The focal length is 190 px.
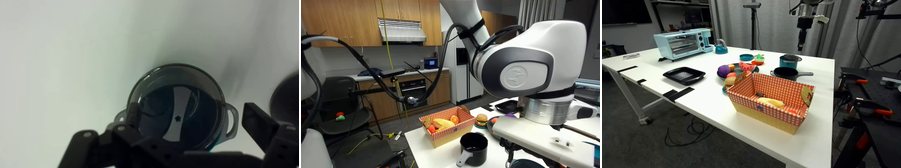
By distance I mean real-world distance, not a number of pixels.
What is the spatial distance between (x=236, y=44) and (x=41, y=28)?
0.272 metres

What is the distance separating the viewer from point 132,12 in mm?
259

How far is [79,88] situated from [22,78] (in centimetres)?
8.5

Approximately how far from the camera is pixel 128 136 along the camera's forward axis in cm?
10.8

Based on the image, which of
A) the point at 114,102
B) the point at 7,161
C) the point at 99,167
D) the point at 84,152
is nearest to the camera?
the point at 84,152

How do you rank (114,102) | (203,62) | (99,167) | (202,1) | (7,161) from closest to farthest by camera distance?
(99,167)
(202,1)
(203,62)
(114,102)
(7,161)

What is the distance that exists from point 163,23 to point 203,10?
56 millimetres

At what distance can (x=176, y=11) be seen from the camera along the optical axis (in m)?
0.258

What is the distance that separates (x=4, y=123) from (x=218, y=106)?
338 mm

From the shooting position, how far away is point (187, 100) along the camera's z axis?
20.4 cm

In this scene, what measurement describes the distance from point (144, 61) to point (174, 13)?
0.257 feet

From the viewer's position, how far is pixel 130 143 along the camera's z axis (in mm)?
98

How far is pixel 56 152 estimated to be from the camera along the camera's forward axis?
346 millimetres

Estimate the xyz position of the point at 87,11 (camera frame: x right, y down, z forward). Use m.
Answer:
(-0.083, -0.097, 0.259)

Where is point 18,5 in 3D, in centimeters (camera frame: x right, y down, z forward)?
(-17.2, -10.3, 25.7)

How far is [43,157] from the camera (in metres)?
0.349

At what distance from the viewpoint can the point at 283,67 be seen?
0.285 m

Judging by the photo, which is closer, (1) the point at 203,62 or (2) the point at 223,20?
(2) the point at 223,20

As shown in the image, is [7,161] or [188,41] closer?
[188,41]

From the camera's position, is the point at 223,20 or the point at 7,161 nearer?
the point at 223,20

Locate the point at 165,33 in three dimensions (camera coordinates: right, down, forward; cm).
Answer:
(2.2, -7.0, 26.9)

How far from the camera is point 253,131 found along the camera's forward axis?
0.142 metres

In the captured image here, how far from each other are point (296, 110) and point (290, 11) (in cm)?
13.3
